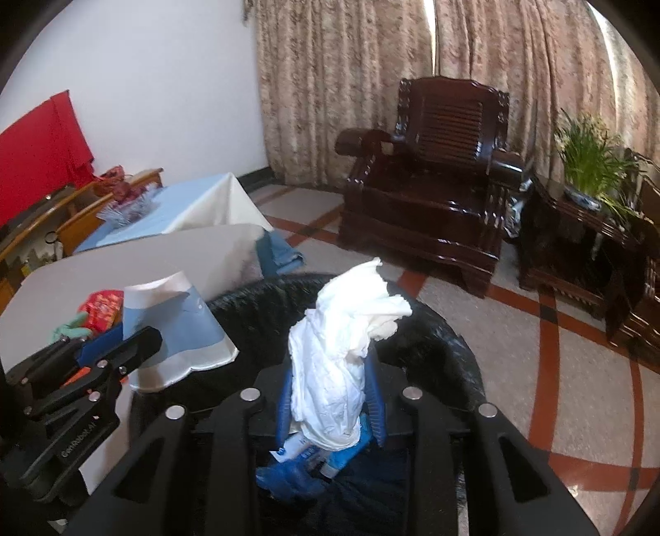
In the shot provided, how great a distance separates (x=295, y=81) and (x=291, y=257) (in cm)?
170.2

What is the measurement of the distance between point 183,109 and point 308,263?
1.76 m

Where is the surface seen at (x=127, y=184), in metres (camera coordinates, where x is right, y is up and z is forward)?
(-0.732, 0.350, 0.643)

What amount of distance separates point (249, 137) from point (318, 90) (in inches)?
35.51

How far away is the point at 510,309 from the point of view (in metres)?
0.93

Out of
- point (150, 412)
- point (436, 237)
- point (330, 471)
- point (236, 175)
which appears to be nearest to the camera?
point (150, 412)

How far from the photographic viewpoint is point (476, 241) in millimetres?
910

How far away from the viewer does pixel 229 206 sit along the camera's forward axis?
3.198ft

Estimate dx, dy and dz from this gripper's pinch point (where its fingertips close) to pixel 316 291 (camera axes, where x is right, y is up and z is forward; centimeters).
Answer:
(-1.9, 2.4, 18.0)

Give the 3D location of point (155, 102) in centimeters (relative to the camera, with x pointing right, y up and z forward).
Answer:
(-136.4, 139.7, 124.1)

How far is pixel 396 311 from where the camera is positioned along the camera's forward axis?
0.12 meters

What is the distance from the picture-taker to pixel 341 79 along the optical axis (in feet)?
4.93

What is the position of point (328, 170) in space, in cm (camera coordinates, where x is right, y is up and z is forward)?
(-2.1, 98.6, 210.0)

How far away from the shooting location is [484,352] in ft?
2.56

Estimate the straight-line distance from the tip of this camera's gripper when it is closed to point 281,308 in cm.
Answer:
19.7

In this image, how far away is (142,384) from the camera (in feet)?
0.41

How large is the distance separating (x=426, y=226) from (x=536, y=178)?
844 mm

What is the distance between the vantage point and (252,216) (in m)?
1.11

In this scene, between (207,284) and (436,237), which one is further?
(436,237)

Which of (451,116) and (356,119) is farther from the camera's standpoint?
(356,119)

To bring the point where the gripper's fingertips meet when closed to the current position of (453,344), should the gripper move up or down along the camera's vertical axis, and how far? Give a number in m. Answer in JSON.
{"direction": "down", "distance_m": 0.024}

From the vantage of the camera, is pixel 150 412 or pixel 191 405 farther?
pixel 191 405

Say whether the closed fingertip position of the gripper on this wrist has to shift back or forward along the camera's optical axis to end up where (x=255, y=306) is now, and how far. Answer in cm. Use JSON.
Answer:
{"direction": "forward", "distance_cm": 17.8}

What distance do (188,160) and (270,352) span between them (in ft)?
7.04

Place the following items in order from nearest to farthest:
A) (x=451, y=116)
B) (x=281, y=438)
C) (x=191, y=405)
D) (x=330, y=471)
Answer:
(x=281, y=438) < (x=191, y=405) < (x=330, y=471) < (x=451, y=116)

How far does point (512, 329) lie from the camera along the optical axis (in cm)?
83.9

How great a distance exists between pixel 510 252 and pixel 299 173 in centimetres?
192.4
